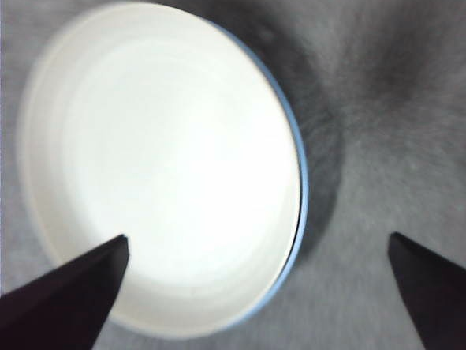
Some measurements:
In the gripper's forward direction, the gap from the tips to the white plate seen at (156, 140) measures 11.9 centimetres.
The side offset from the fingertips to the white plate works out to 6.8 centimetres left.
